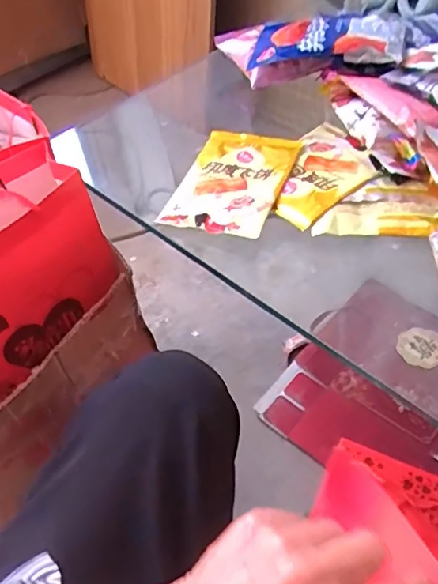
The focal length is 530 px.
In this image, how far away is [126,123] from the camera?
161.8 centimetres

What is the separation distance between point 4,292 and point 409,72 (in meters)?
0.45

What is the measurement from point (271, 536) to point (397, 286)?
837mm

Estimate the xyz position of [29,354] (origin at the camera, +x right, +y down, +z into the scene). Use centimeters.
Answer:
(-19.0, 6.3, 53.1)

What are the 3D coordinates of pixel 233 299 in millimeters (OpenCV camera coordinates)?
(29, 15, 1034)

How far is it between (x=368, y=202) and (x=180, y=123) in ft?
3.88

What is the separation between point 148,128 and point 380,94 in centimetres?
117.9

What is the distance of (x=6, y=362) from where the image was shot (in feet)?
1.69

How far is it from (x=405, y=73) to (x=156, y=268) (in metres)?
0.72

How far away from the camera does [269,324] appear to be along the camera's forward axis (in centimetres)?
99.0

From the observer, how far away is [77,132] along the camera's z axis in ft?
5.41

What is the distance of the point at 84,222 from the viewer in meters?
0.50

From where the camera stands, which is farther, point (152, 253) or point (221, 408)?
point (152, 253)

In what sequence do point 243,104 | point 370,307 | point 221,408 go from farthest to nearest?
point 370,307, point 243,104, point 221,408

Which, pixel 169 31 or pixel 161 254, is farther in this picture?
pixel 169 31

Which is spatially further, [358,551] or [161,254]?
[161,254]

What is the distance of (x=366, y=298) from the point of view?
3.235 feet

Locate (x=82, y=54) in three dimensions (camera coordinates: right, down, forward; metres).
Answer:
(-0.442, -0.768, 1.771)

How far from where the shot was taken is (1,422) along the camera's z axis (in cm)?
45.5

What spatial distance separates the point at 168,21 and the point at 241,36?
885 mm

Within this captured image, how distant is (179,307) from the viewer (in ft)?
3.51

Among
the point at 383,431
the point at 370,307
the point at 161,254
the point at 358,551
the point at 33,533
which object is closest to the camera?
the point at 358,551

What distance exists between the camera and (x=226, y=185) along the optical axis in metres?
0.53
